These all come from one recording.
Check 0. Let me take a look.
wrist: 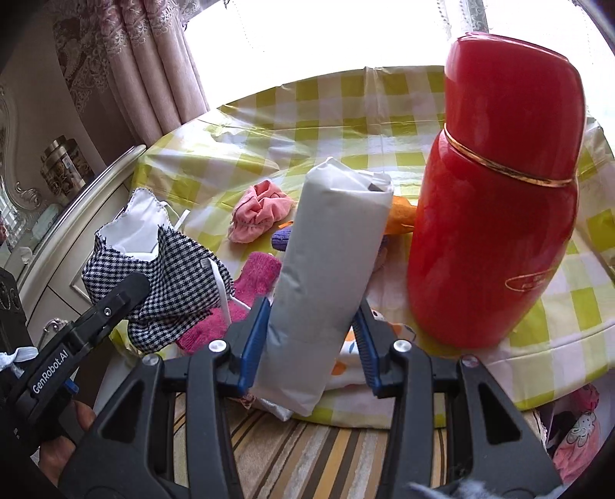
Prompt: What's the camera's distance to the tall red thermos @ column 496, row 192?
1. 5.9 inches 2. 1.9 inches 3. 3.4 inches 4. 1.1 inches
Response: 3

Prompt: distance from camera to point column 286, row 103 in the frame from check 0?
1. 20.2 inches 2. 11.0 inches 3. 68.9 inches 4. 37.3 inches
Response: 1

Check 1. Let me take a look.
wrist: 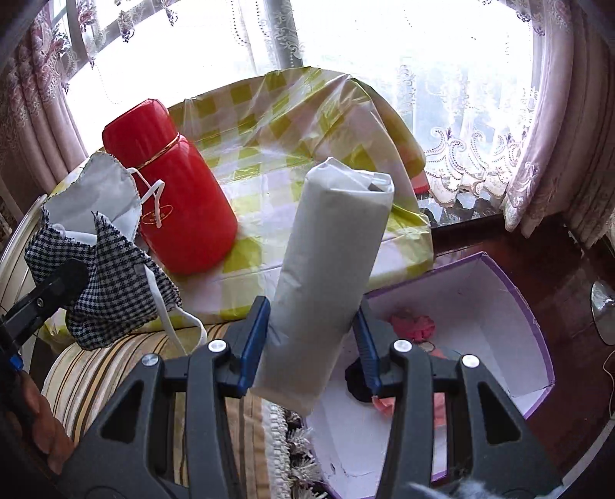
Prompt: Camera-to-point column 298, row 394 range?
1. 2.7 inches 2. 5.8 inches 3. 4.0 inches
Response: 3

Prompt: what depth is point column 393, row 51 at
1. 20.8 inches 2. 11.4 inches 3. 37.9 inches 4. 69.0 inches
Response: 1

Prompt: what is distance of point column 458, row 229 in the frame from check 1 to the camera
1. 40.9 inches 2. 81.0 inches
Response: 1

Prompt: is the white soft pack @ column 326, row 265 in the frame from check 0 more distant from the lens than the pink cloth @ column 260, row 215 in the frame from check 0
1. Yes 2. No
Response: 2

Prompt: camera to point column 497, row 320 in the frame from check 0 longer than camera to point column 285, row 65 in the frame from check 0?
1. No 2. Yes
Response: 1

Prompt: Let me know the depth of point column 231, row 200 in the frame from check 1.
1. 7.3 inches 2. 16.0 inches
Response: 2

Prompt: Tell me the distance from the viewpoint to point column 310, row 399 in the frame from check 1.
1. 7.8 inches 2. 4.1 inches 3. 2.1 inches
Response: 2

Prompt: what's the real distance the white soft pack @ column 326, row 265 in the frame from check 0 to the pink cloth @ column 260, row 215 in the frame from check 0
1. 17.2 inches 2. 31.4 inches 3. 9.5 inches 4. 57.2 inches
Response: 3

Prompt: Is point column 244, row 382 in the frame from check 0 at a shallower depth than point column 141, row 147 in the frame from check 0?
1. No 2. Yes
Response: 2

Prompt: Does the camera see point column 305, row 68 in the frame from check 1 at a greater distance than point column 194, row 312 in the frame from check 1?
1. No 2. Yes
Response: 2

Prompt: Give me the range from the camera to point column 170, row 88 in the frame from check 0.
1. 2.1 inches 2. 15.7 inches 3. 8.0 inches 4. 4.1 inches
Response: 2

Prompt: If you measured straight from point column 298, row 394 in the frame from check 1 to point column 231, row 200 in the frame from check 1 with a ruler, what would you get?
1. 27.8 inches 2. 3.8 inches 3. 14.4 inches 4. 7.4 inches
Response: 3

